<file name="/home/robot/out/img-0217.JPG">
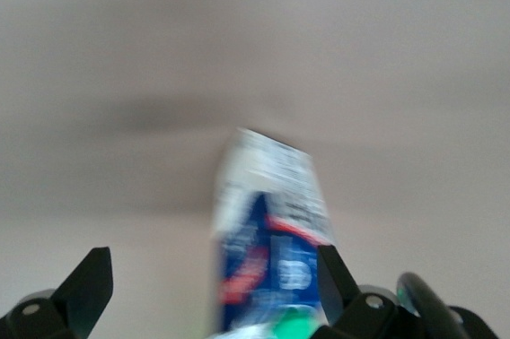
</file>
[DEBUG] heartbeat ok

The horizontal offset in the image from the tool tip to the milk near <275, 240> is 4.0 cm right.
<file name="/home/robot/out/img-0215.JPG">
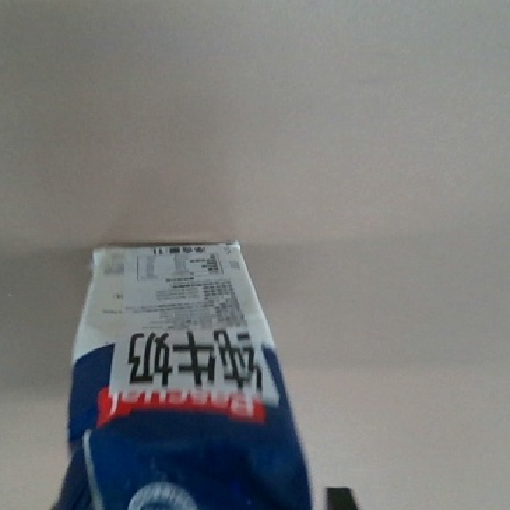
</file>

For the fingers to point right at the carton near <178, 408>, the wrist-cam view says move up.
